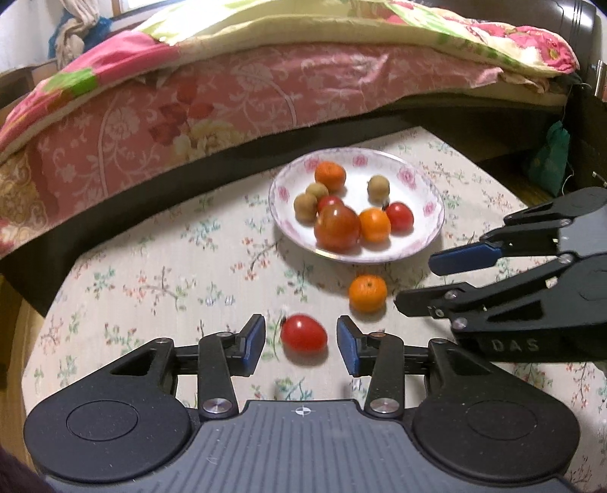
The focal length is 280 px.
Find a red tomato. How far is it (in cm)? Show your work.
Location: (302, 334)
Edges: (281, 329), (327, 337)
Size in pixels = √((327 - 281)² + (337 - 329)²) = 47 px
Physical size ≈ 3.4 cm
Distance = focal length × physical size / size in pixels = 280 × 3.4 / 47 = 20.3 cm
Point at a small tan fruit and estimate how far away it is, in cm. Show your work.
Location: (304, 204)
Edges: (305, 193), (305, 222)
Size in pixels = 222 - 193 = 29 px
Physical size ≈ 3.0 cm
Distance = focal length × physical size / size in pixels = 280 × 3.0 / 29 = 29.0 cm
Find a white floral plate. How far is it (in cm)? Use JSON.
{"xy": [412, 187], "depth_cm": 31.0}
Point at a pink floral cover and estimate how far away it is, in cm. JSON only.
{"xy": [148, 125], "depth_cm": 26.1}
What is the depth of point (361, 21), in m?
0.297
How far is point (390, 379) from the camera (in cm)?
7.3
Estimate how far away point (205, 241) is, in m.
0.295
